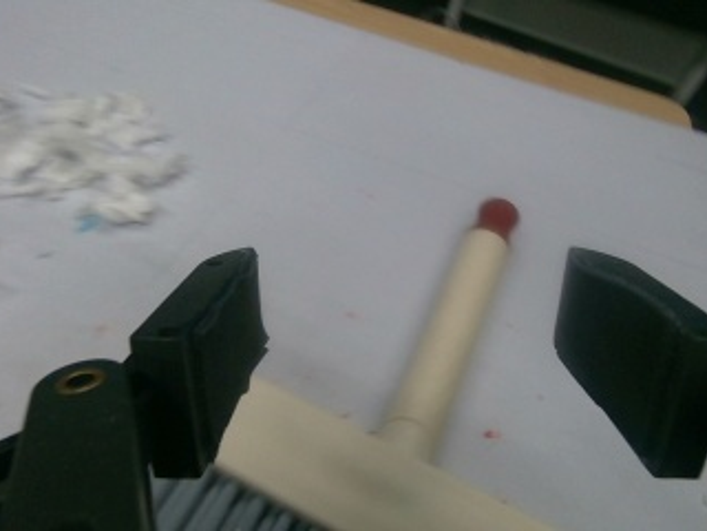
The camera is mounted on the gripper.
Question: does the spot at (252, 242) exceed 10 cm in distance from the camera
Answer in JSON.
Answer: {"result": true}

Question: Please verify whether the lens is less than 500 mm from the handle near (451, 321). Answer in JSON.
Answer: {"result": true}

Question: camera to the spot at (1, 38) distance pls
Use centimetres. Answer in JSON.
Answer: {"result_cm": 31.7}

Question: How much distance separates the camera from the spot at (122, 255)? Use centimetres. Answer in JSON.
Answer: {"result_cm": 22.0}

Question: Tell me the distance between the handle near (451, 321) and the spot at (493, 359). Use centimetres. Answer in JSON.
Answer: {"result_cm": 2.4}

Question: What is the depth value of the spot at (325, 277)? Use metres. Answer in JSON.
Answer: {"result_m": 0.226}

